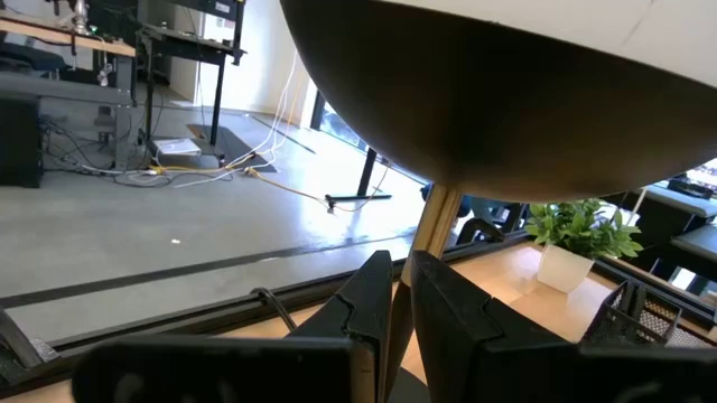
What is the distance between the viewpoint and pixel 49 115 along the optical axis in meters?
2.57

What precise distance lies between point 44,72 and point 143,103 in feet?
3.05

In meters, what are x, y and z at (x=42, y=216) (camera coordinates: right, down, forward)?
(-1.690, 0.058, 1.895)

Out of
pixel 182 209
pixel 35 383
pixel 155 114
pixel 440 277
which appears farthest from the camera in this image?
pixel 155 114

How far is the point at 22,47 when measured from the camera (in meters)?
2.33

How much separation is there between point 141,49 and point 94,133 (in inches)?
30.29

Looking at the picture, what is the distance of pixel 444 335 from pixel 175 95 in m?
5.16

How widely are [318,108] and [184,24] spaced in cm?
217.9

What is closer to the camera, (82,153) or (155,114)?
(82,153)

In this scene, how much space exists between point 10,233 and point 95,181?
0.74m

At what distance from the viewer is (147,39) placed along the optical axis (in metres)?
2.73

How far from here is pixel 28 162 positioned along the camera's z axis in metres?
2.08

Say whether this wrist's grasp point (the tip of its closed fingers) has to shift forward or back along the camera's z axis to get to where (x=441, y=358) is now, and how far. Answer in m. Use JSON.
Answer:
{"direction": "back", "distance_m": 0.036}

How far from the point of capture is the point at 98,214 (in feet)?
6.74

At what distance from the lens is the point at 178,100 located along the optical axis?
4338 mm

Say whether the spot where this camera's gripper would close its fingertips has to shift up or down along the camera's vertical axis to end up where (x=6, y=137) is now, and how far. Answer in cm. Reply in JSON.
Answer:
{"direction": "up", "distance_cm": 39.8}

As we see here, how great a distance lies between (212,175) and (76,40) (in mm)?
1225

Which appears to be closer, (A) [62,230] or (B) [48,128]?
(A) [62,230]

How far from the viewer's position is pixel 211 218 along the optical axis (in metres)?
2.34

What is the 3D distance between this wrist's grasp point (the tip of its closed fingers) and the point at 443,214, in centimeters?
6.6

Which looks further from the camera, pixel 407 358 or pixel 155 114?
pixel 155 114

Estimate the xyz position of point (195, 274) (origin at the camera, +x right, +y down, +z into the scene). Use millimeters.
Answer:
(-822, 342, 1784)

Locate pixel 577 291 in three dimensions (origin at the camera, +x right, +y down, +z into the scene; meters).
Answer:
(0.362, 0.145, 0.604)

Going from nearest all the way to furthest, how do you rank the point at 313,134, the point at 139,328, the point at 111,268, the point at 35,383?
the point at 35,383
the point at 139,328
the point at 111,268
the point at 313,134

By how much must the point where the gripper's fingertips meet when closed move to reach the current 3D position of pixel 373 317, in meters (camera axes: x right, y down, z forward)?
(-0.008, 0.001, -0.044)

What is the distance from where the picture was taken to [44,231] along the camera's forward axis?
179.6 cm

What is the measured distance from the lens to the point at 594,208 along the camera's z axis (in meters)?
0.55
